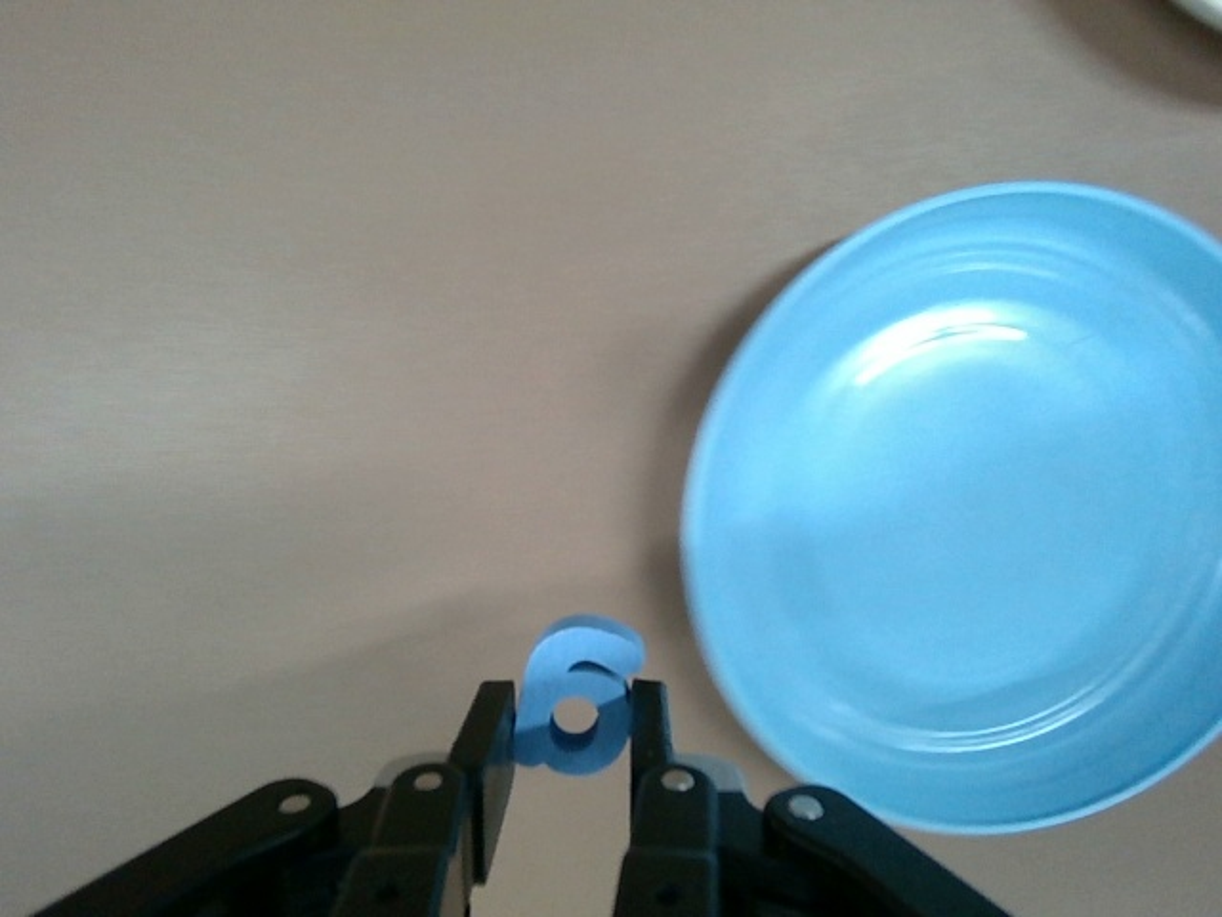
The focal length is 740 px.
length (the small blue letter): 3.2 cm
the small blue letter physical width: 2.2 cm
